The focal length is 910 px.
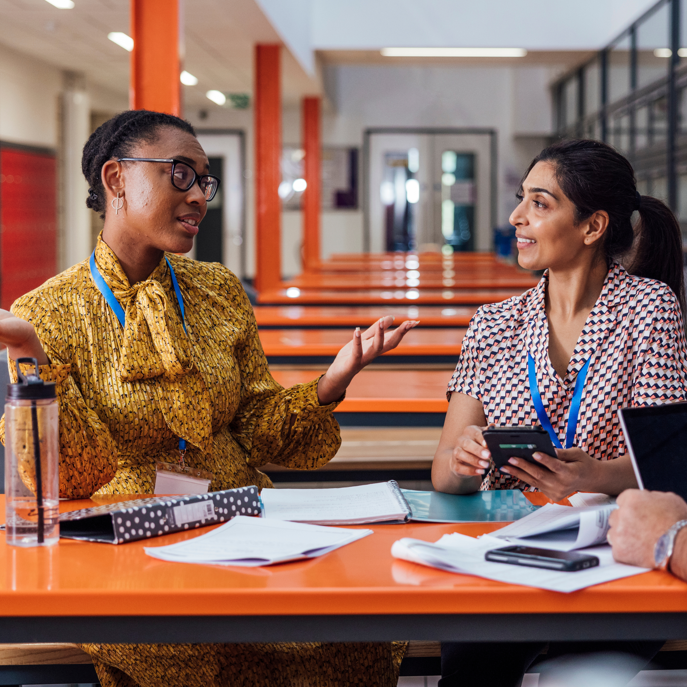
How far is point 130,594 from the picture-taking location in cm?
101

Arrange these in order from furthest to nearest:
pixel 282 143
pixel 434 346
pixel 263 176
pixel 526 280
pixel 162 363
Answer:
pixel 282 143, pixel 263 176, pixel 526 280, pixel 434 346, pixel 162 363

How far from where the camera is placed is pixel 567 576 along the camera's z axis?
1058 mm

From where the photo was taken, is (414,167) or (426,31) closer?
(426,31)

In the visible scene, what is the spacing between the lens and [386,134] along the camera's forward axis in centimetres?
1306

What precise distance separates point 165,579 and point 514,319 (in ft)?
3.26

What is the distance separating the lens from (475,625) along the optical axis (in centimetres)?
102

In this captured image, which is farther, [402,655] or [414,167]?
[414,167]

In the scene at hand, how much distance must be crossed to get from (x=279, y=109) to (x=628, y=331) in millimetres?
6822

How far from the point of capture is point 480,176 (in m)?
13.1

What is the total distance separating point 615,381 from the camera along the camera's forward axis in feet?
5.50

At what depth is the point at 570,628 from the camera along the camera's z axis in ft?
3.35

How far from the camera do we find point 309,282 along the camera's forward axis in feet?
22.3

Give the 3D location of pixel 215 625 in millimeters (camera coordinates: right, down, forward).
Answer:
(-143, 316, 1018)

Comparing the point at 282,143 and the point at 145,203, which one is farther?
the point at 282,143

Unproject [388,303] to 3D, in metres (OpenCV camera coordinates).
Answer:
(0.25, -0.22, 5.16)

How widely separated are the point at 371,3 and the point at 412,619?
868 centimetres

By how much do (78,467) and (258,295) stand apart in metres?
4.46

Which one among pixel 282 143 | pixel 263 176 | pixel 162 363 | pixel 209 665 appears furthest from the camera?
pixel 282 143

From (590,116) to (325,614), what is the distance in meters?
10.2

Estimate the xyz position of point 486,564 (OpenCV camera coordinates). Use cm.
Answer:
(17, 26, 110)

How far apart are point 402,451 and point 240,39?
207 inches

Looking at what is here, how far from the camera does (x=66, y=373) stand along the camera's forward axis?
59.5 inches
